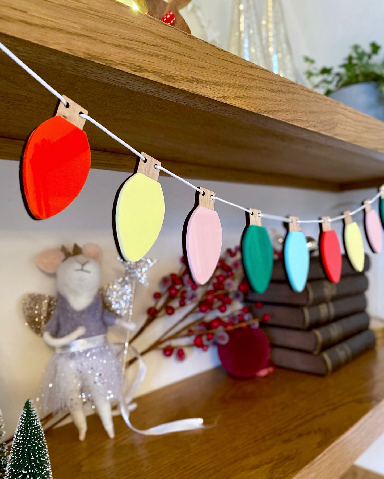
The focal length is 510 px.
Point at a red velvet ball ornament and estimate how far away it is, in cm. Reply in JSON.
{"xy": [244, 352], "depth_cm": 60.1}
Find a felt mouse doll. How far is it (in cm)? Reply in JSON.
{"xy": [80, 339], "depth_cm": 46.4}
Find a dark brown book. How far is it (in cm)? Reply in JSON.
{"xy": [311, 291], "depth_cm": 60.9}
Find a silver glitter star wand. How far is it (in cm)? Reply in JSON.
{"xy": [127, 293], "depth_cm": 50.1}
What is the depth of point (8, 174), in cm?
44.4
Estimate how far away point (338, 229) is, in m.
0.500
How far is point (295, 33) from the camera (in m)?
0.808
